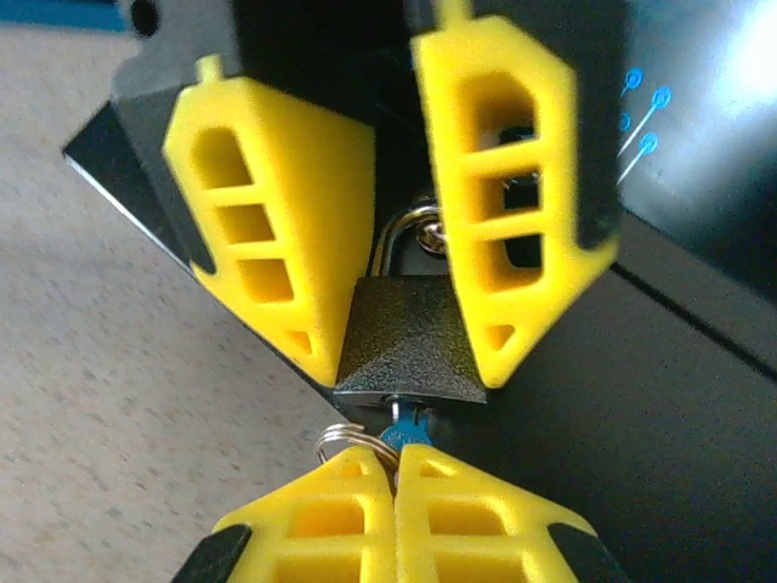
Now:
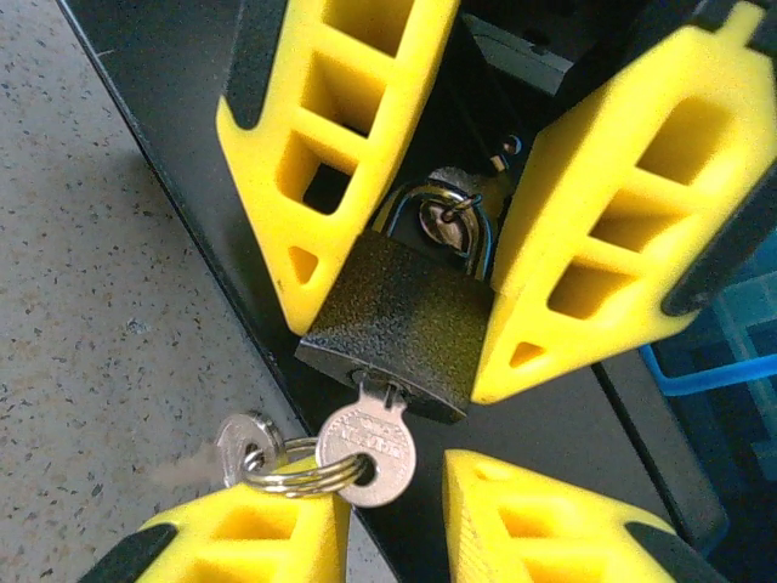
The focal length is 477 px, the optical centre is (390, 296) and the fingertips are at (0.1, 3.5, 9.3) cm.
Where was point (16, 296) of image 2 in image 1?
[213, 446]
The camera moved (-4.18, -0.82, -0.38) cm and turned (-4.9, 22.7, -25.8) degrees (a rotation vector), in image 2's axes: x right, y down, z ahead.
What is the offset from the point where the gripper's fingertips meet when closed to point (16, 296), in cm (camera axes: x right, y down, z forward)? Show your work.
Same point in image 1: (213, 446)
Lens distortion: small
Without the rotation = (213, 446) rotated by (4.9, -22.7, 25.8) degrees = (-102, 274)
Disparity in x = -102 - 16 = -118 px
Pixels from centre = -102 - 390 = -492 px
Depth = (focal length * move right - pixels from centre * move ahead) / disparity = (477 * (-4.18) - (-492) * (-0.38)) / (-118) = (-1993.86 - 186.96) / (-118) = -2180.82 / (-118) = 18.5 cm
Right of the camera: about -14.7 cm
Down from the camera: about 0.0 cm
From the fingertips = (right, down, depth) - fingertips = (-14.7, 0.0, 18.5) - (0.1, 3.5, 9.3) = (-14.8, -3.5, 9.2) cm
Would the fingertips close on that exact spot? no
